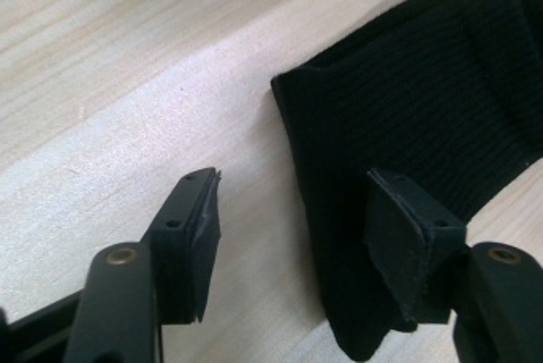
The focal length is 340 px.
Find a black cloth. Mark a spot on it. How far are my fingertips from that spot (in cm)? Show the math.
Where the fingertips would meet: at (289, 195), depth ≈ 11.4 cm
Black cloth: at (447, 95), depth ≈ 12.7 cm
Forward = object depth − fingertip depth = 12.7 − 11.4 = 1.3 cm
Right of the fingertips ≈ 6.0 cm
Down from the fingertips ≈ -3.6 cm
Total distance = √(forward² + right² + down²) = √(1.3² + 6.0² + (-3.6)²) = 7.1 cm
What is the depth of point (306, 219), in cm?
12.6
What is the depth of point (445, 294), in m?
0.072
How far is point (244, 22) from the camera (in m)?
0.134
